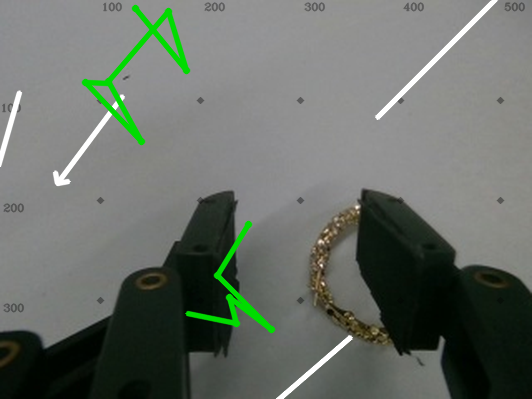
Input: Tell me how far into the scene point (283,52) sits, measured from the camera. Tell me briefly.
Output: Estimated at 6.8 in.
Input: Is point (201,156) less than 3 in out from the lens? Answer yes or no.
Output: no
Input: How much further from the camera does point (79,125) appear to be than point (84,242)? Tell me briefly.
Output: That's about 0.9 in.
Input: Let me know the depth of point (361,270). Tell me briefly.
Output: About 4.7 in.
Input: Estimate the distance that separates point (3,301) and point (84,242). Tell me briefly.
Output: It's about 1.1 in.
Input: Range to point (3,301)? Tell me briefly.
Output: That's 4.4 in.
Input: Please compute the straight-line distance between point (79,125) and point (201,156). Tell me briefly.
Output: Best guess: 2.1 in.
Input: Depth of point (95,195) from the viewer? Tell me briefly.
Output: 5.1 in, roughly.
